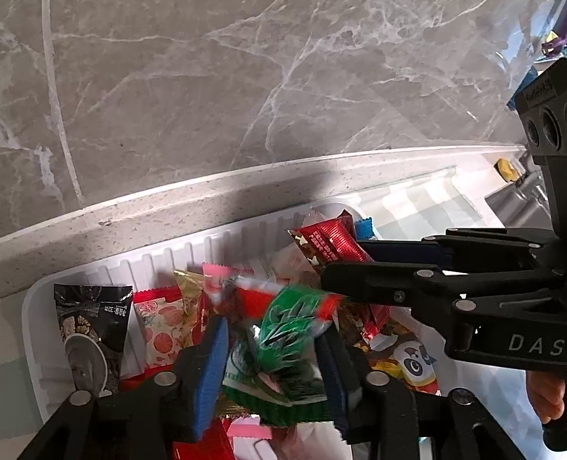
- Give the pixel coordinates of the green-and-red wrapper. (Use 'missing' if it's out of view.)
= 288,324
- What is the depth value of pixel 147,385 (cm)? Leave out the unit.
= 6.9
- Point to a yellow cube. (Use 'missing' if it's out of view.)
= missing
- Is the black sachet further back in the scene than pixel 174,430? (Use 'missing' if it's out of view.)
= Yes
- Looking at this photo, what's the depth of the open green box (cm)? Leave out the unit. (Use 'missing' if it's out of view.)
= missing
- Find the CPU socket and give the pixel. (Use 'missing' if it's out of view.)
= missing
